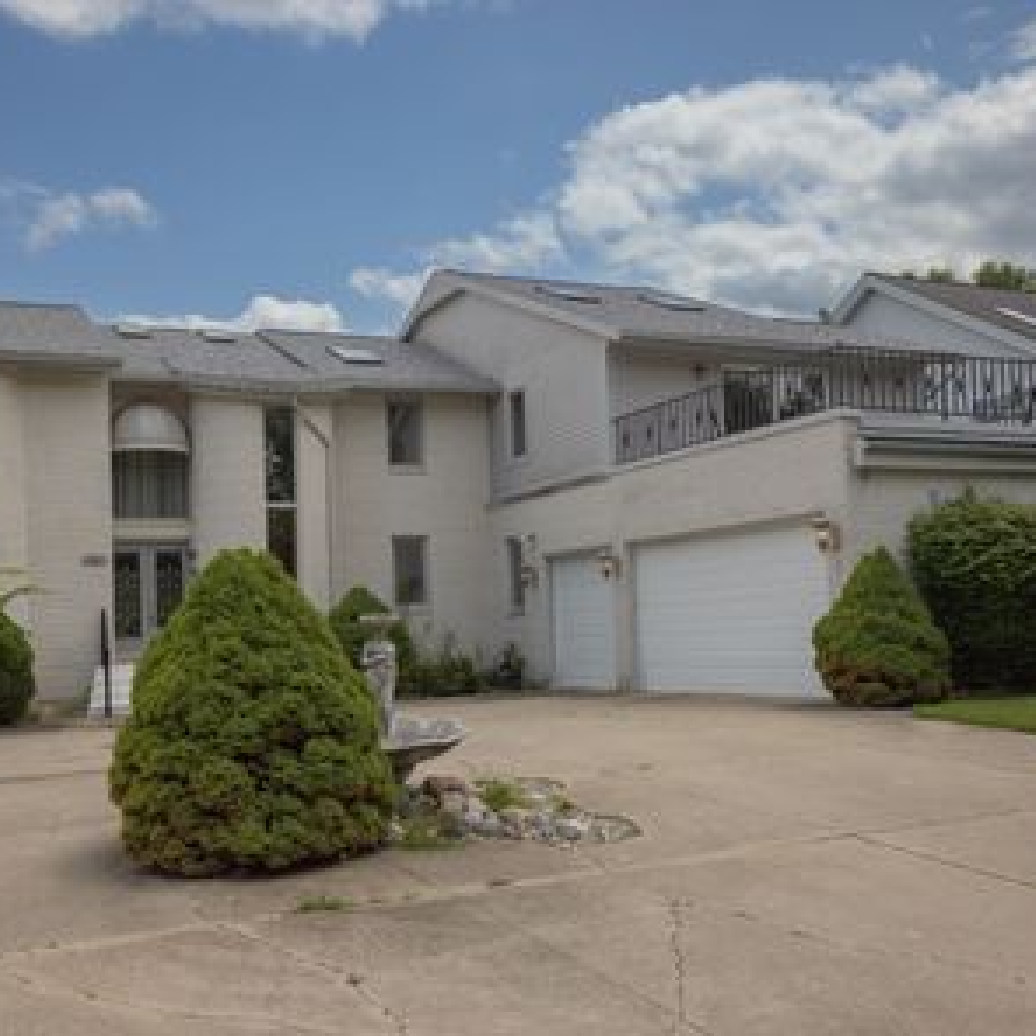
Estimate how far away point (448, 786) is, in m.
9.012
